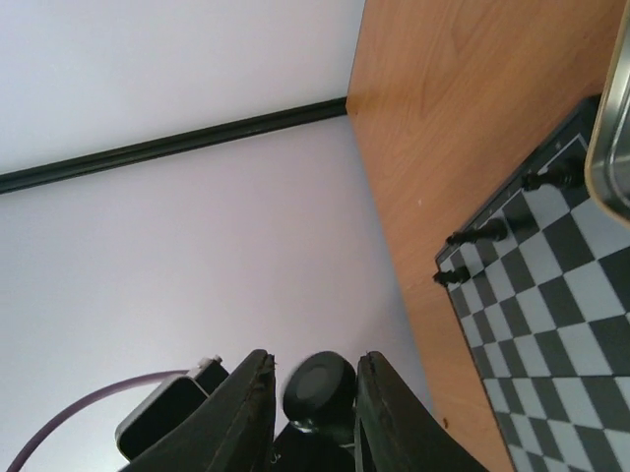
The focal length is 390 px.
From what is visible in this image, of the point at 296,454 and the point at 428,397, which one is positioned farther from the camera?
the point at 428,397

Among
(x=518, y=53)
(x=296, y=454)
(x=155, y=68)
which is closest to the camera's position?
(x=296, y=454)

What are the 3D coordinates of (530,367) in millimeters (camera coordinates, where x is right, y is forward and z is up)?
(175, 310, -108)

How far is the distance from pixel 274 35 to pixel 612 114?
0.559 metres

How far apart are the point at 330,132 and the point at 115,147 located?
17.76 inches

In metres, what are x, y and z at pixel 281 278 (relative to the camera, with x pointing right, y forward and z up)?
(-0.067, 0.771, -0.089)

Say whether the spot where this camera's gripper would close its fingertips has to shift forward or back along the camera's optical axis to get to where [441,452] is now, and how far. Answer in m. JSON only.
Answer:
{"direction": "back", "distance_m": 0.044}

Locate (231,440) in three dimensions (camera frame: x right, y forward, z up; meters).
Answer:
(-0.012, 0.055, -0.029)

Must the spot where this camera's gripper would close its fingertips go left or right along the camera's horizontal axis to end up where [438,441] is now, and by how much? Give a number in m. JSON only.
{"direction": "right", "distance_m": 0.016}

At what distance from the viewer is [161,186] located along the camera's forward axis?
0.811 m

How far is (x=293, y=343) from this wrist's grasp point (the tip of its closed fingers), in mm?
672

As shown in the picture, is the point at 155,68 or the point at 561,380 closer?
the point at 561,380

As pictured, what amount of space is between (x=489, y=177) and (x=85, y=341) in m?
0.762

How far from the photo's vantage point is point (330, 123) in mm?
850

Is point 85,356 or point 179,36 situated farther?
point 85,356

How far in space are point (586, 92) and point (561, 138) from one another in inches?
1.08

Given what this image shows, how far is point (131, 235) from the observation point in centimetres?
78.5

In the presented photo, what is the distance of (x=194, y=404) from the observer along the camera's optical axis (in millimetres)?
188

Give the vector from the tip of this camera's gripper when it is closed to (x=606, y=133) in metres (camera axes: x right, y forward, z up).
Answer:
(0.115, 0.056, 0.073)

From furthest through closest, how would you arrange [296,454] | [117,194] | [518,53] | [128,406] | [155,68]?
1. [117,194]
2. [128,406]
3. [155,68]
4. [518,53]
5. [296,454]

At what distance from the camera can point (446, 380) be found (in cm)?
56.8

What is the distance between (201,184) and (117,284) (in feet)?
0.858

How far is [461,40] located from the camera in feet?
1.070

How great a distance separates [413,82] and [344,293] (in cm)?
44.1

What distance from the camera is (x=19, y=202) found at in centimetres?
79.4

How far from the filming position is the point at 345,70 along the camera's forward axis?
742 mm

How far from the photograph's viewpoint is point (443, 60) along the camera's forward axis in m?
0.363
